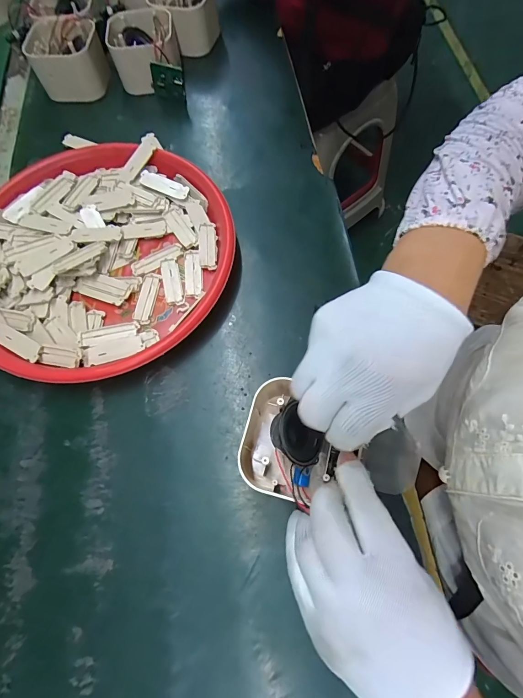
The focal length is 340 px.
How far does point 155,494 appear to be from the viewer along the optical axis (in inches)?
12.00

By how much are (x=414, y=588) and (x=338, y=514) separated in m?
0.053

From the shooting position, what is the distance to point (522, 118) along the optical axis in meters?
0.255

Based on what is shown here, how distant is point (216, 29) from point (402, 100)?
2.051 feet

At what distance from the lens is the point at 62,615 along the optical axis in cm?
27.5

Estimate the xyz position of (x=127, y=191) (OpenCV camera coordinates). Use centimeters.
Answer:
(-15.6, -18.4, 40.3)

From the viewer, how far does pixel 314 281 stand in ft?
1.255

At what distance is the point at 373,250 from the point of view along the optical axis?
123.6 centimetres

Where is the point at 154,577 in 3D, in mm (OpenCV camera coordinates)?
(-88, 187, 282)

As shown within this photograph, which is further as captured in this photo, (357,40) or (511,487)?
(357,40)

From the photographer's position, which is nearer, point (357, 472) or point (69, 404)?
point (357, 472)

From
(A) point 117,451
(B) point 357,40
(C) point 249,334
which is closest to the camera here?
(A) point 117,451

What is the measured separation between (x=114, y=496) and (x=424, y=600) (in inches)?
9.77

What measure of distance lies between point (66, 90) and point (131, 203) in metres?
0.249

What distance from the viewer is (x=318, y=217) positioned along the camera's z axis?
1.321 ft

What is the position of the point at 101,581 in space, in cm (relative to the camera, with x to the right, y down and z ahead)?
(-13.2, 19.1, 28.3)

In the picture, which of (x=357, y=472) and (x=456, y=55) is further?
(x=456, y=55)

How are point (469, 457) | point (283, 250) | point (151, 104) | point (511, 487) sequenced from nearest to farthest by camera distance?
point (511, 487)
point (469, 457)
point (283, 250)
point (151, 104)

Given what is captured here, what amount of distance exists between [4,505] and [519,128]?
517 millimetres

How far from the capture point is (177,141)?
46.5 centimetres

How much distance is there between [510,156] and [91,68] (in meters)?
0.528

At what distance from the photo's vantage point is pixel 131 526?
0.970 ft

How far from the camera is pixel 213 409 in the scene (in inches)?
13.05
